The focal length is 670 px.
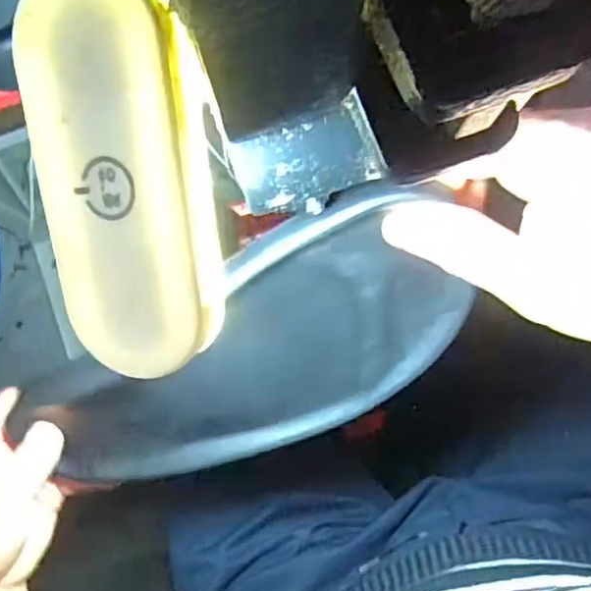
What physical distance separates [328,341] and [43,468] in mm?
183

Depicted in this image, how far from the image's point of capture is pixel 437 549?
1.540 ft

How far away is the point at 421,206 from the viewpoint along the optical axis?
0.25 metres

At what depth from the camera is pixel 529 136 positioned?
0.23 metres

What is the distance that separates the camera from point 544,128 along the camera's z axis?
227 mm

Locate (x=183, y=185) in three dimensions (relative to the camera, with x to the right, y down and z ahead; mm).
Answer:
(-21, -21, 128)

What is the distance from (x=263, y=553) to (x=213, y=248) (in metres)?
0.41

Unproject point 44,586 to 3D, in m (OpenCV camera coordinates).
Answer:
(-0.390, 0.453, 0.994)

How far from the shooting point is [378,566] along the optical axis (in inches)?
18.80

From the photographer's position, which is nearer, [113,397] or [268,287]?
[268,287]

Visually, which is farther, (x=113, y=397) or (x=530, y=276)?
(x=113, y=397)

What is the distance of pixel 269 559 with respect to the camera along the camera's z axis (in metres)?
0.49

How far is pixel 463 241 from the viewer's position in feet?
0.82

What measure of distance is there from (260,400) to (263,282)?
7.5 cm

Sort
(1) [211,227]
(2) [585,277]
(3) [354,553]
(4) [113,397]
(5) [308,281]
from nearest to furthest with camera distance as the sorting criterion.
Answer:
(1) [211,227] < (2) [585,277] < (5) [308,281] < (4) [113,397] < (3) [354,553]

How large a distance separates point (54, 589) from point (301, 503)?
0.67 meters

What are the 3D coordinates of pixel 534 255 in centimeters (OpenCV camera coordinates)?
(8.4, -1.4, 24.5)

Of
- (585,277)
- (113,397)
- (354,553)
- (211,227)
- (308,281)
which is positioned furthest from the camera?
(354,553)

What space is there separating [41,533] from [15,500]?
0.168 ft

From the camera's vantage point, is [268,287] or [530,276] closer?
[530,276]

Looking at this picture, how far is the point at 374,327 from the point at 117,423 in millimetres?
156

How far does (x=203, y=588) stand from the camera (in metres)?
0.49

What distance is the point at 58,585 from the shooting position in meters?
1.00
